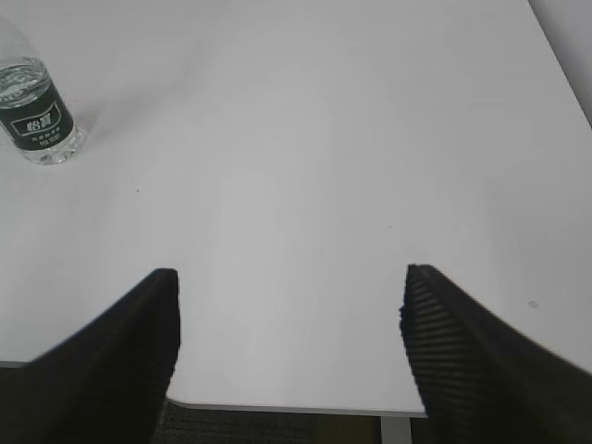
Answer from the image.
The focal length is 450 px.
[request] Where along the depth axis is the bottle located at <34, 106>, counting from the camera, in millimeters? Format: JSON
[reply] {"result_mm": 378}
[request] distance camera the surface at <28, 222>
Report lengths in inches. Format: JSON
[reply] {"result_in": 16}
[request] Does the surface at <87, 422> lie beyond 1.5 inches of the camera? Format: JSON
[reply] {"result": true}
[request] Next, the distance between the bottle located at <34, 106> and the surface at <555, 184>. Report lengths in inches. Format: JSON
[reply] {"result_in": 19}
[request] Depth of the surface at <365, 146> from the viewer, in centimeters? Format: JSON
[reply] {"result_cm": 48}
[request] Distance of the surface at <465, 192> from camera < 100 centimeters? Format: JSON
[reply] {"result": true}
